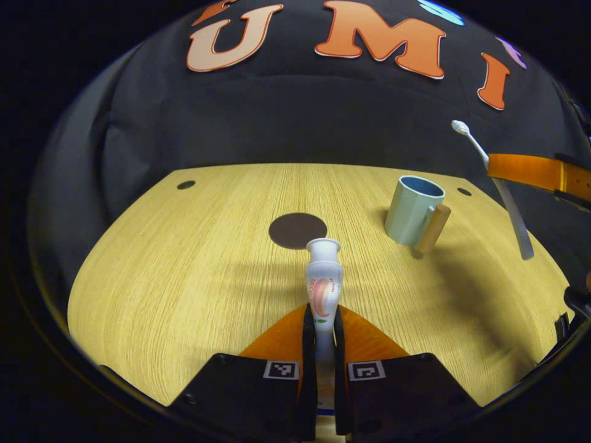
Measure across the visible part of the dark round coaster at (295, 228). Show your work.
Physical size ≈ 9.5 cm
Edge pixels: (268, 231), (326, 231)
Size in pixels = 326 − 268 = 58 px
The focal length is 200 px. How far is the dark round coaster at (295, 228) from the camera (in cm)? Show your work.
Distance from the camera = focal length × physical size / size in pixels = 200 × 9.5 / 58 = 32.8 cm
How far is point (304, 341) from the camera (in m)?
0.090
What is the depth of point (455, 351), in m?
0.145
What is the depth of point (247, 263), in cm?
25.6
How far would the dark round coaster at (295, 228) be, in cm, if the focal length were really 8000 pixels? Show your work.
Distance from the camera = focal length × physical size / size in pixels = 8000 × 9.5 / 58 = 1310.3 cm
